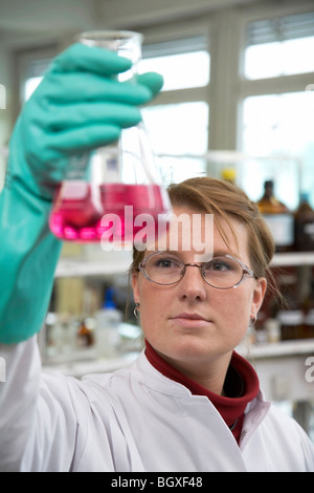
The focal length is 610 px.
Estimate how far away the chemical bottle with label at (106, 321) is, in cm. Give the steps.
Edge pixels: (108, 286), (108, 356)
Physical size ~ 31.0 cm
Apparent size = 356 - 286 = 70 px
Distance = focal length * physical size / apparent size = 610 * 31.0 / 70 = 270.1 cm
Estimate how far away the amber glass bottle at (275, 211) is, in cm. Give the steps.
Edge pixels: (264, 183), (292, 246)
Physical size ~ 32.2 cm
Apparent size = sqrt((292 - 264)**2 + (246 - 183)**2) = 69 px
Distance = focal length * physical size / apparent size = 610 * 32.2 / 69 = 284.7 cm
